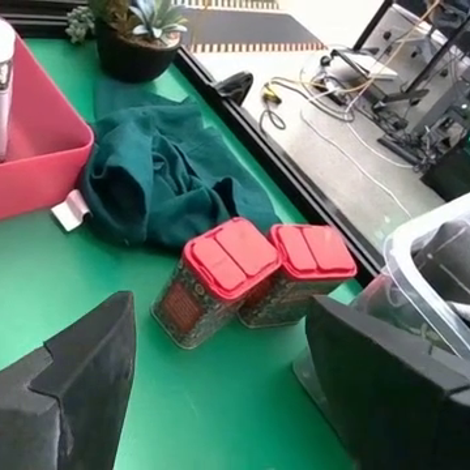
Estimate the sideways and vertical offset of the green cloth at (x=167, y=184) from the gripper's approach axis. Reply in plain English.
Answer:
To center the green cloth at (x=167, y=184) on the tool axis, the gripper moves 3 cm left and 3 cm down.
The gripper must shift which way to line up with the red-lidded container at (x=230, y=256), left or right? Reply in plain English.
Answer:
Right, I think.
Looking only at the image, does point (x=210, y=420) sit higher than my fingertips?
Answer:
No.
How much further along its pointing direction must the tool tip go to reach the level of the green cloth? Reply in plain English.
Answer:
Looks like 27 cm.
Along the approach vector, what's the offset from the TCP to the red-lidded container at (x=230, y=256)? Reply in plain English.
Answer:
About 16 cm.
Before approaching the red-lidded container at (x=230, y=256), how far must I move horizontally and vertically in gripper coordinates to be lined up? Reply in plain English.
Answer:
The gripper should go 2 cm right and 6 cm down.
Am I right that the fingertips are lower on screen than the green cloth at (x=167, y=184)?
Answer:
Yes.
